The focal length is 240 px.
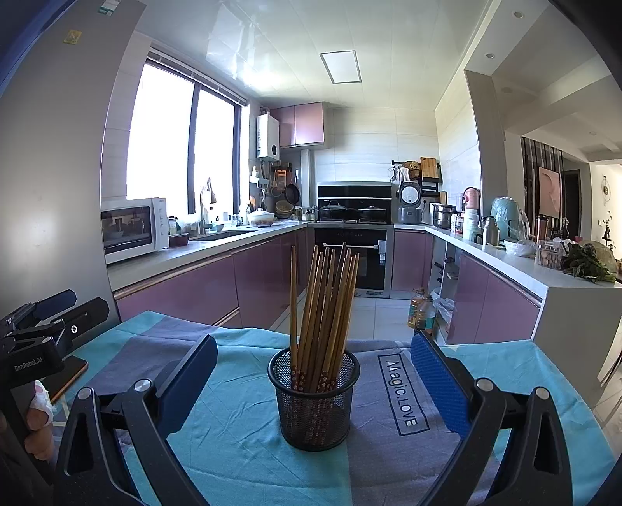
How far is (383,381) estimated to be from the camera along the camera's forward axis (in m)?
0.299

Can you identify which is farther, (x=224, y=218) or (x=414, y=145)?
(x=414, y=145)

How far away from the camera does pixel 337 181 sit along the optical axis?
2732mm

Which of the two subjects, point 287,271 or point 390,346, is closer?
point 390,346

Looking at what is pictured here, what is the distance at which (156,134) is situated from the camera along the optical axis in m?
1.214

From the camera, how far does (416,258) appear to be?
227.1 centimetres

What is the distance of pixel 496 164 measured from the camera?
49.71 inches

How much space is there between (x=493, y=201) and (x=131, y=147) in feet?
8.066

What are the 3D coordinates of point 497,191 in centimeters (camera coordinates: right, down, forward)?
(139.4, -59.1, 131.9)

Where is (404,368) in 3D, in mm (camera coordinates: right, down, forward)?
(140, 150, 320)

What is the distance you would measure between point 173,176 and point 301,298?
171.1cm

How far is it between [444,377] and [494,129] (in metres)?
2.074

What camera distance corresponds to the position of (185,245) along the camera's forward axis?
3.620 feet

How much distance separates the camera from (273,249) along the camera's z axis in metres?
1.748

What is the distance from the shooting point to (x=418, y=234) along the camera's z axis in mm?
2196

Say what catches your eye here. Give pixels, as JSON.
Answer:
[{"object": "oven", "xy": [354, 249]}, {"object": "black mesh cup", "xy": [314, 405]}]

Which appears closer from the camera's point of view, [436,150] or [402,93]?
[402,93]

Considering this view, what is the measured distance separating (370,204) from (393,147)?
0.824m
